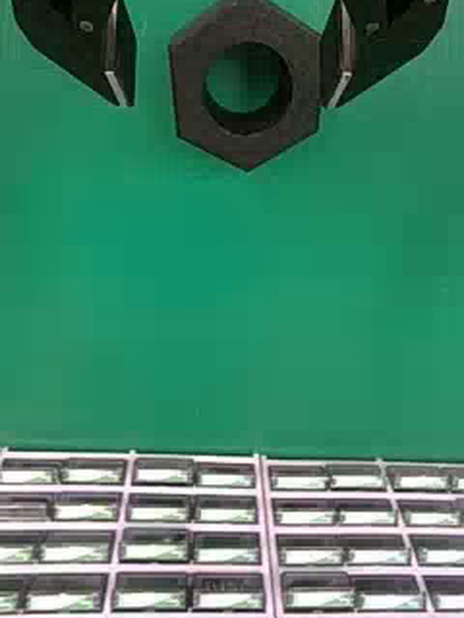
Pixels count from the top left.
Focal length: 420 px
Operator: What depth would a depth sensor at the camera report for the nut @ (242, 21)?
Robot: Its depth is about 8.2 inches.
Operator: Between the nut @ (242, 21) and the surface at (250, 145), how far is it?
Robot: roughly 2.6 inches
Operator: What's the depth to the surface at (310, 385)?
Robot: Close to 18.9 inches.
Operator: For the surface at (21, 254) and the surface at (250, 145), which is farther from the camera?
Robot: The surface at (21, 254) is further.
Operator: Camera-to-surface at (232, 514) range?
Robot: 19.4 inches or so.
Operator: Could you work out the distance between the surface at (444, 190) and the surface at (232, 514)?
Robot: It's about 16.0 inches.
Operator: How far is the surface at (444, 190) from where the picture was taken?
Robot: 13.1 inches or so.
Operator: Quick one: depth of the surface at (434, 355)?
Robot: About 17.9 inches.
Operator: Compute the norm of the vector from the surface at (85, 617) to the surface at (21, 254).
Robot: Around 13.7 inches, point to point.
